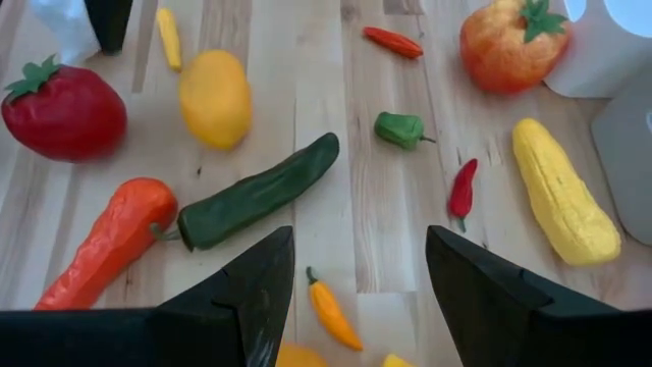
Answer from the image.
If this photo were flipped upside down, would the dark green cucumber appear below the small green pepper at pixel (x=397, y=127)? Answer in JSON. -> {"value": "no"}
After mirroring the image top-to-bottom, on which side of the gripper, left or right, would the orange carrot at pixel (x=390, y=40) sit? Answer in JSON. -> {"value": "right"}
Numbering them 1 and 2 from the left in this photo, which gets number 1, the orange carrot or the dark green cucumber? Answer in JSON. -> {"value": "the dark green cucumber"}
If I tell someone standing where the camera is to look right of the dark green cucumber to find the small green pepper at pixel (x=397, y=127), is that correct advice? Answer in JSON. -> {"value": "yes"}
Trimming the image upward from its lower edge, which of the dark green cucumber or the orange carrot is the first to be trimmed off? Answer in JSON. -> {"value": "the dark green cucumber"}
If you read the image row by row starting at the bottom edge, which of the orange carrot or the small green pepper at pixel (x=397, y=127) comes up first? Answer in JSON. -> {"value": "the small green pepper"}
